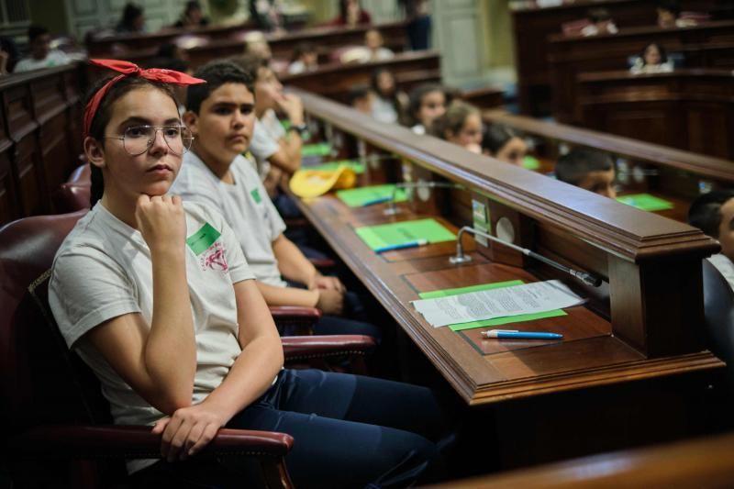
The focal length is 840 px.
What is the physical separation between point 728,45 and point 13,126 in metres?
4.86

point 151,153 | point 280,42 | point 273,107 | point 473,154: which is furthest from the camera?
point 280,42

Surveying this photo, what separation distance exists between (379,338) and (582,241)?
0.85 m

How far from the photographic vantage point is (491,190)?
2.40m

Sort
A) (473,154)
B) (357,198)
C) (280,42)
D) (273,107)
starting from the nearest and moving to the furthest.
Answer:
(473,154)
(357,198)
(273,107)
(280,42)

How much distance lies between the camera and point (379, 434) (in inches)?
67.9

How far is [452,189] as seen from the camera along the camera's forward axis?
127 inches

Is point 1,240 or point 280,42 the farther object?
point 280,42

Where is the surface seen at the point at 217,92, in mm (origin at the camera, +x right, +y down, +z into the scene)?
(-466, -477, 2641)

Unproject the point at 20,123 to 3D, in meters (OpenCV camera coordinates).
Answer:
(-1.20, -0.42, 2.93)

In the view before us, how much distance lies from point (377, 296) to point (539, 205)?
50 cm

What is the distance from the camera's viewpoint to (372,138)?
12.9 ft

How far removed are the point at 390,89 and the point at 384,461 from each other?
6.15 m

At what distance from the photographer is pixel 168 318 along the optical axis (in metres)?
1.54

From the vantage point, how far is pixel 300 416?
1742mm

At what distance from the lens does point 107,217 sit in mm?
1698

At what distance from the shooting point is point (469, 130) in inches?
165

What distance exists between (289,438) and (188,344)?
256 millimetres

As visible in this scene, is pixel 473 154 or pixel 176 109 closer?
pixel 176 109

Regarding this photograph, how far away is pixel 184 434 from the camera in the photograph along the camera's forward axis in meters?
1.51

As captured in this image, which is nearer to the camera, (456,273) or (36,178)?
(456,273)

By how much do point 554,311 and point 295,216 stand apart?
2522mm

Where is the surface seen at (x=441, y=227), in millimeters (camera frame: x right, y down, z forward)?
(271, -60, 3055)
